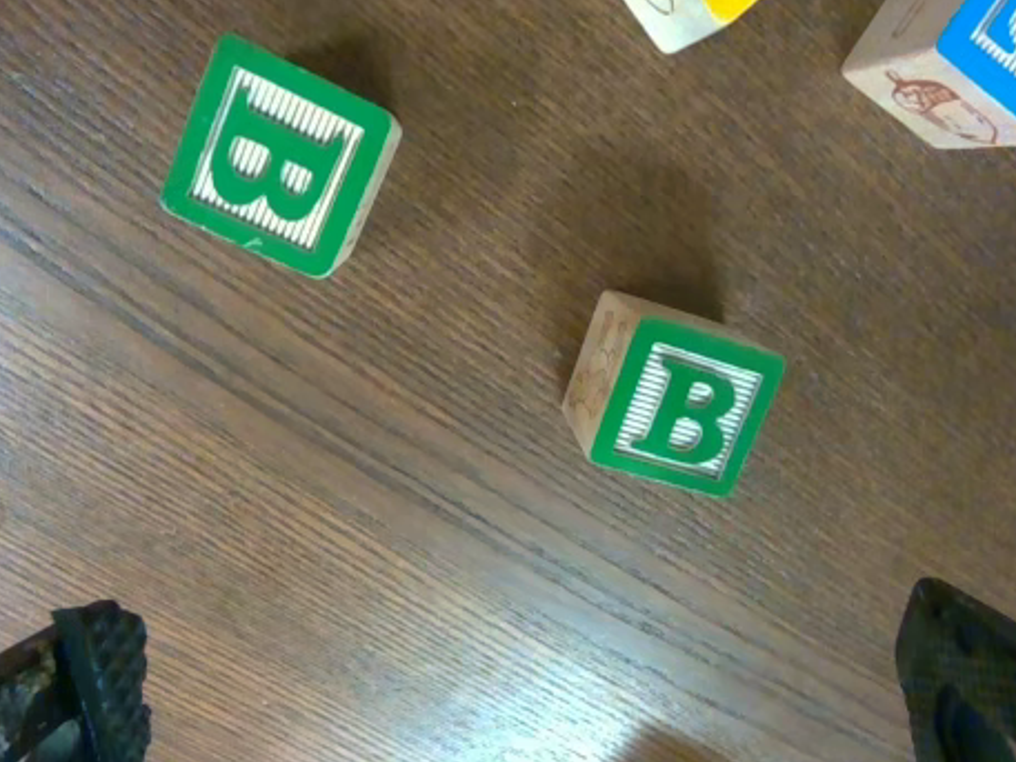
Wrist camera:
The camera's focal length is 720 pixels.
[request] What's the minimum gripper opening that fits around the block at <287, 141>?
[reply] 3 centimetres
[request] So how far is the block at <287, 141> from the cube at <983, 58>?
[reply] 12 centimetres
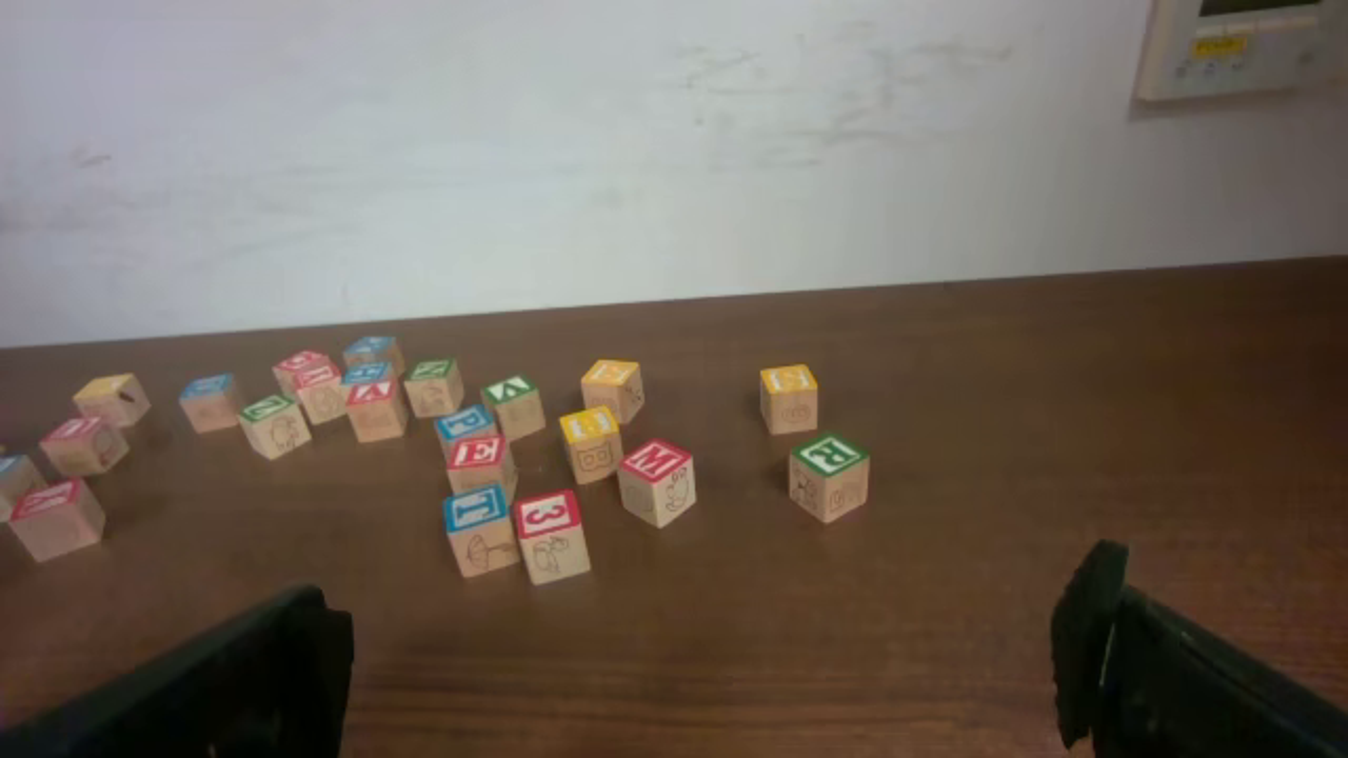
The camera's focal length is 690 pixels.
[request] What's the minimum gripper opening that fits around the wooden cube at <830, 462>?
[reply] 4 centimetres
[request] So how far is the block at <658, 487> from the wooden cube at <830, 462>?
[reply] 9 centimetres
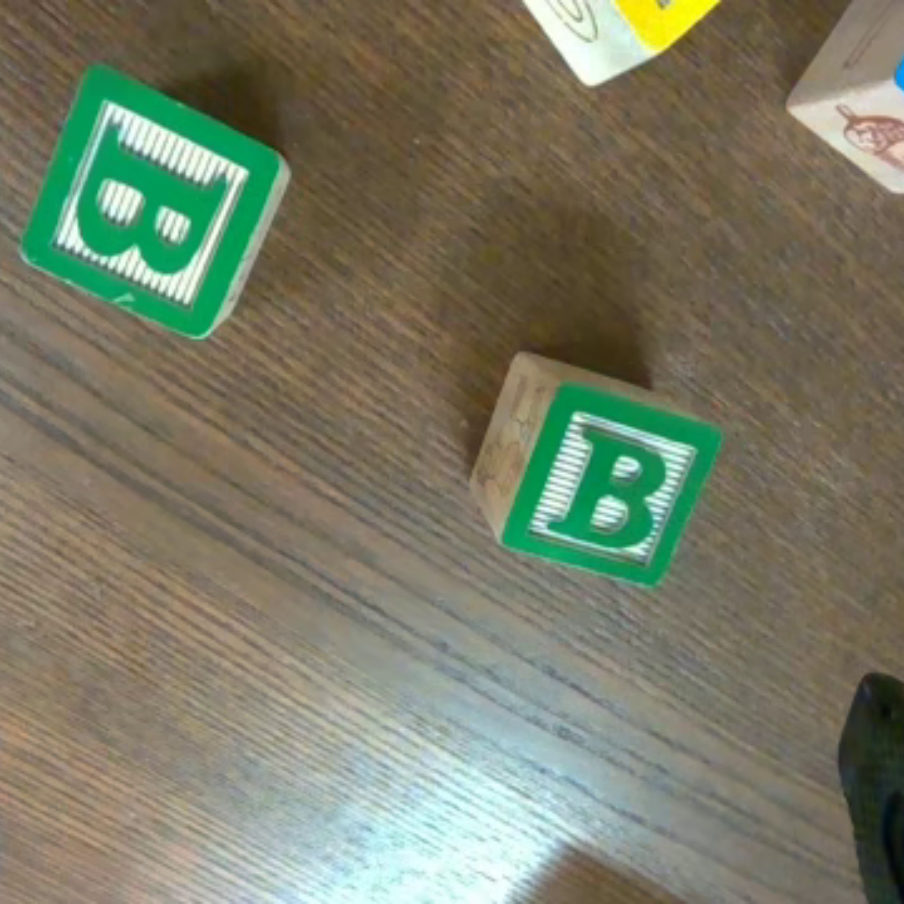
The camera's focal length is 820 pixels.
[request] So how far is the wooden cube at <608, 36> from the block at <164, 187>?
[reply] 7 centimetres
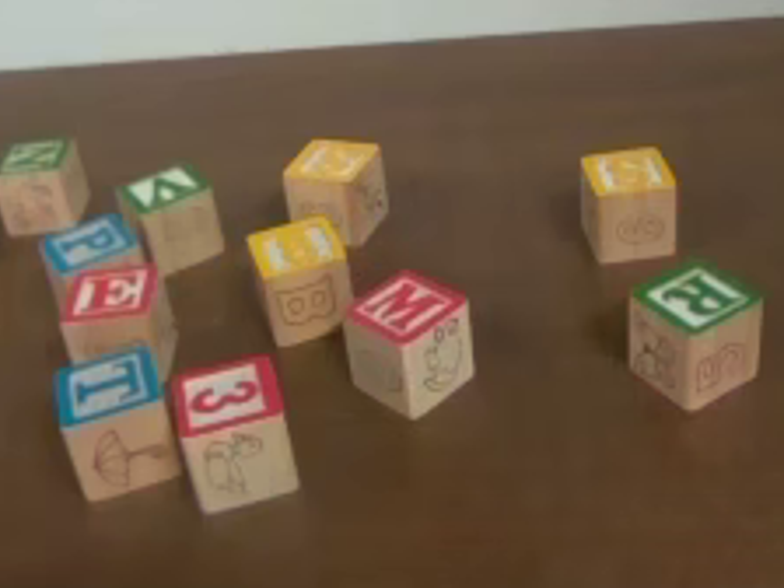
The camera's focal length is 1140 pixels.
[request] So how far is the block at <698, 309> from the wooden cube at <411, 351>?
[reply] 9 centimetres
